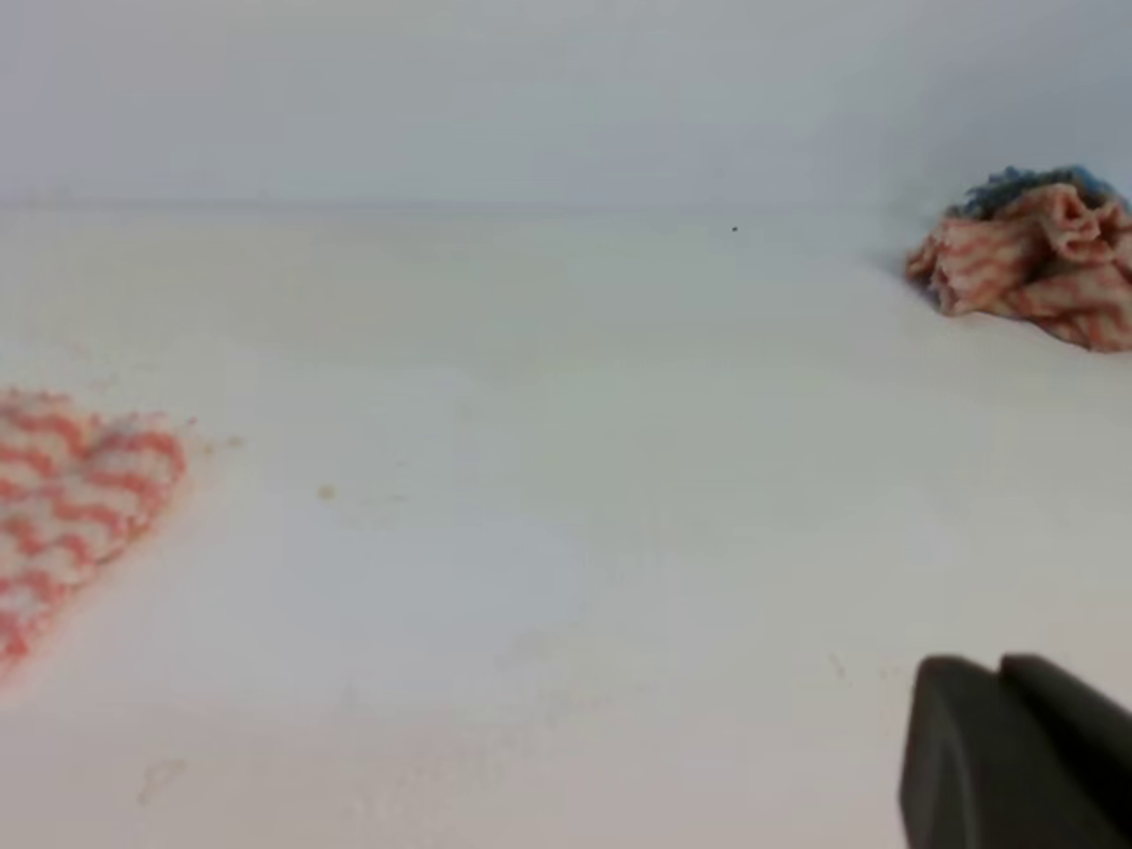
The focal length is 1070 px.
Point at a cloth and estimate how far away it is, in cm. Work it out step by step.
Location: (1047, 264)
Edges: (1016, 318), (1048, 185)
Span in the image = √((1048 - 1016)² + (318 - 185)²) = 137 px
Real span ≈ 6.8 cm
Depth = focal length · real span / span in the image = 1070 · 6.8 / 137 = 53.1 cm
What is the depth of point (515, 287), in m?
0.536
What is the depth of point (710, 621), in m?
0.365
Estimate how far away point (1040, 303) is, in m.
0.556
